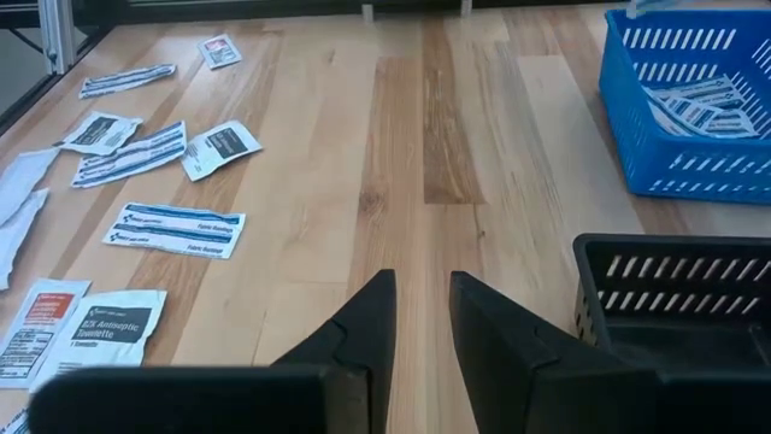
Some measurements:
<question>Would the white packet at (52, 299) sit on the right once the photo is rotated through 180 degrees?
A. no
B. yes</question>
<answer>B</answer>
<question>Would turning the camera to the left make the blue basket at (672, 47) drift toward the edge of the frame?
A. yes
B. no</question>
<answer>A</answer>
